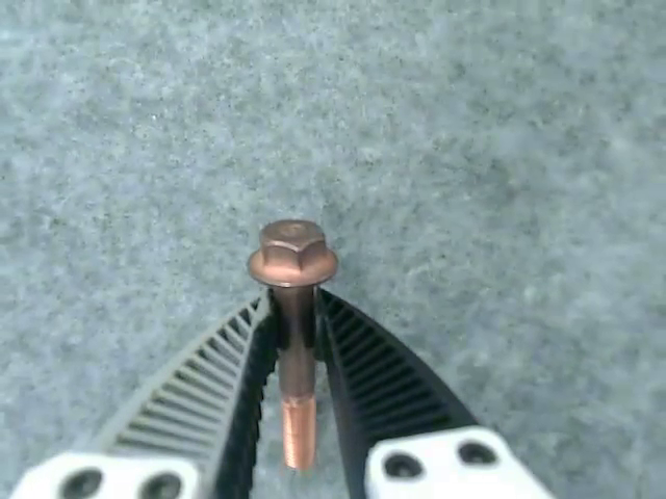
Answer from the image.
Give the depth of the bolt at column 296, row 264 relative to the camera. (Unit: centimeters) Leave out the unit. 10.8
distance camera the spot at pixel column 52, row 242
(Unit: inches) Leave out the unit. 5.3
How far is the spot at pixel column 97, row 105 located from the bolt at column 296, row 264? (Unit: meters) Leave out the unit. 0.084
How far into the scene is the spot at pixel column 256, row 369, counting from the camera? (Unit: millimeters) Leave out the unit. 100
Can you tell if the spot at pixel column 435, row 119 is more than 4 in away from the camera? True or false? true
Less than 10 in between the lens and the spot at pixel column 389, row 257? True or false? true
